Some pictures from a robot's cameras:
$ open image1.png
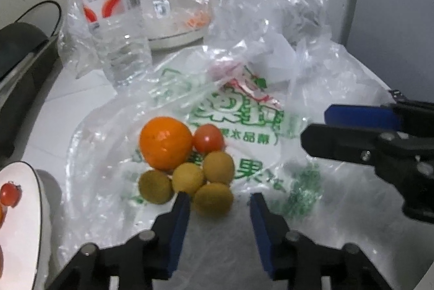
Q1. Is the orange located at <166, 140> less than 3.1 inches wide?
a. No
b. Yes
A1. b

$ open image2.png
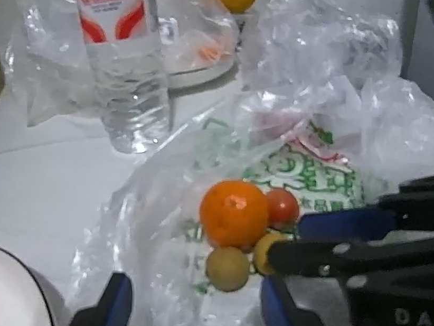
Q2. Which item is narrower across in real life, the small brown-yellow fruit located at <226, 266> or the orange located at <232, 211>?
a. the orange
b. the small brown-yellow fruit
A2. b

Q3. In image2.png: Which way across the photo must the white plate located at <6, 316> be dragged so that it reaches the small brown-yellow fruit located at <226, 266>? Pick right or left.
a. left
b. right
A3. b

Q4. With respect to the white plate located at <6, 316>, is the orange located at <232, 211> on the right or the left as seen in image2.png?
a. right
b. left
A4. a

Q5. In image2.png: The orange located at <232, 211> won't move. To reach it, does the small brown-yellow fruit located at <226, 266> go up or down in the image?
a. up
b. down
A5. a

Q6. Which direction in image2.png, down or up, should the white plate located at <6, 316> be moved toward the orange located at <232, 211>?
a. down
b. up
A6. b

